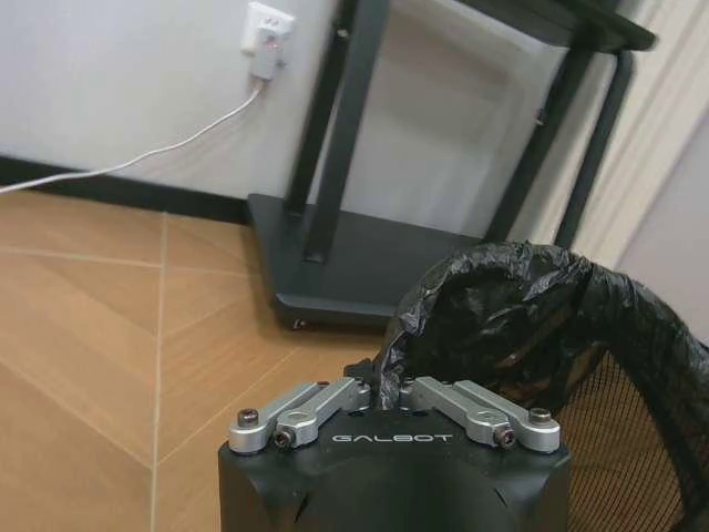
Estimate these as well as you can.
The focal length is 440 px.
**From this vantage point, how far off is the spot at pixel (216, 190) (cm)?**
The depth is 93.6 cm.

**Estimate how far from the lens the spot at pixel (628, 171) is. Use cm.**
Its depth is about 111.1 cm.

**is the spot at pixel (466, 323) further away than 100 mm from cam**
yep

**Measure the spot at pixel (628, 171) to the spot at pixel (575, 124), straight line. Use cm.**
It comes to 22.8 cm.

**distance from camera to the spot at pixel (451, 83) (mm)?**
It's about 997 mm away.

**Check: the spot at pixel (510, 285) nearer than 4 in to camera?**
nope

